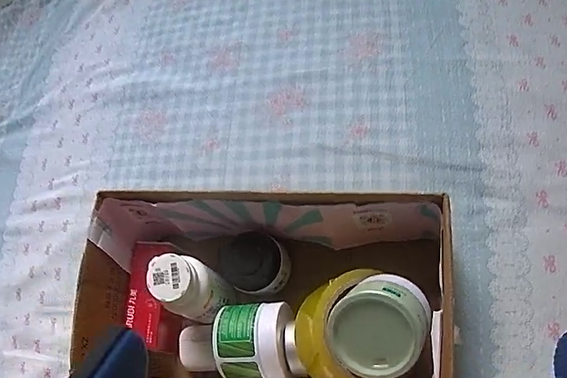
Looking at the image, the cardboard box located at (396, 233) is positioned relative to the green lid in this vertical direction: up.
For it to be horizontally centred in the picture, the green lid would have to travel to the left.
